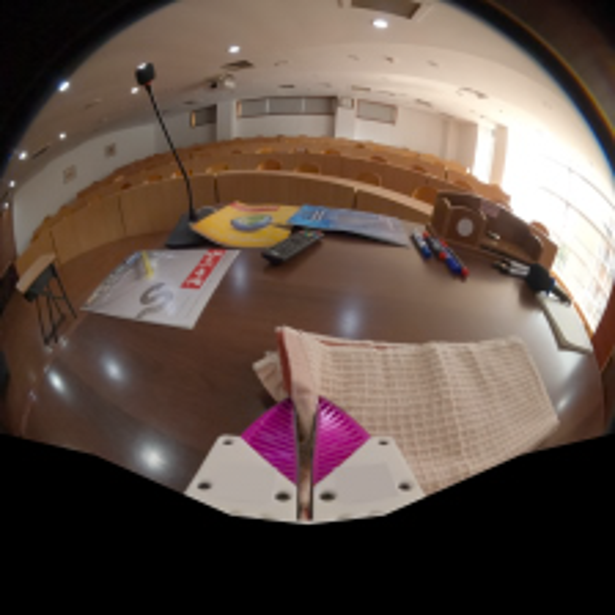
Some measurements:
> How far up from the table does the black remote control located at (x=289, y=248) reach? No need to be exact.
2 cm.
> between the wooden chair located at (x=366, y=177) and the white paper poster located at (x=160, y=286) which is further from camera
The wooden chair.
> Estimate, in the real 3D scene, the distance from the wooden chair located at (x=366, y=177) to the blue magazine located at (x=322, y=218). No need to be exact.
221 cm.
